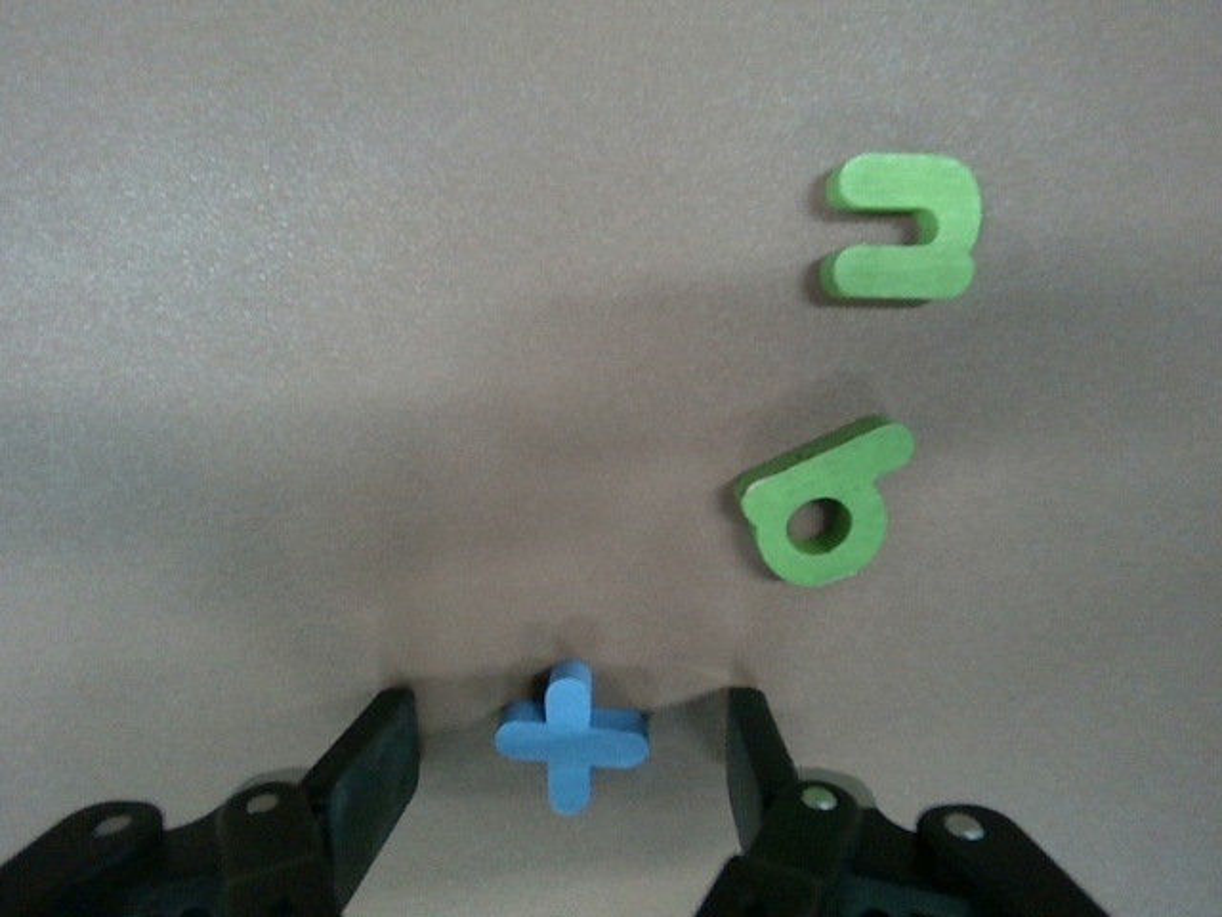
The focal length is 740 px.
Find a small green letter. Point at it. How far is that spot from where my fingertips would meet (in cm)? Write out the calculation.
Where the fingertips would meet: pixel (570, 746), depth ≈ 16.4 cm
Small green letter: pixel (833, 469), depth ≈ 13.1 cm
Forward = object depth - fingertip depth = 13.1 - 16.4 = -3.3 cm
Right of the fingertips ≈ 4.9 cm
Down from the fingertips ≈ -6.2 cm
Straight-line distance = √(forward² + right² + down²) = √((-3.3)² + 4.9² + (-6.2)²) = 8.6 cm
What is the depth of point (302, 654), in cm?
14.6
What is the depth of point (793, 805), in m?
0.11
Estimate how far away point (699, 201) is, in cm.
12.8
